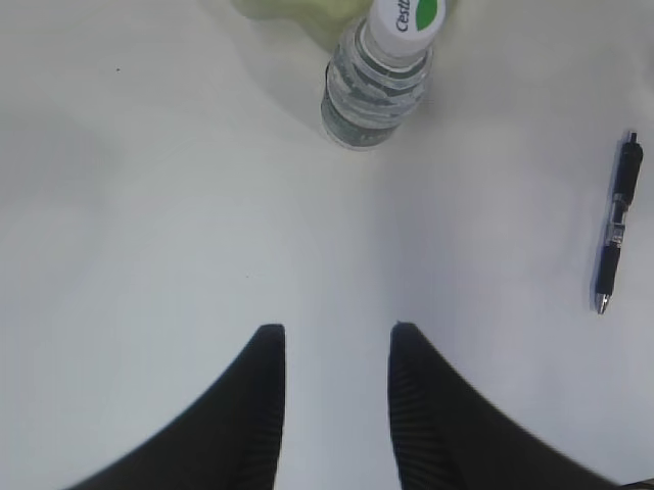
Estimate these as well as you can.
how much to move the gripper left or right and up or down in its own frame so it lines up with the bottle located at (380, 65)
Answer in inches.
The gripper should go 0.9 inches to the right and 2.4 inches up.
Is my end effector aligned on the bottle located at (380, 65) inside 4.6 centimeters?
no
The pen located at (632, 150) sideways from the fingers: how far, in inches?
That's 9.4 inches to the right.
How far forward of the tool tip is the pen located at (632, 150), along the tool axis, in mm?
Approximately 303 millimeters.
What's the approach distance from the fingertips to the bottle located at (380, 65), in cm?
That'd be 16.7 centimeters.
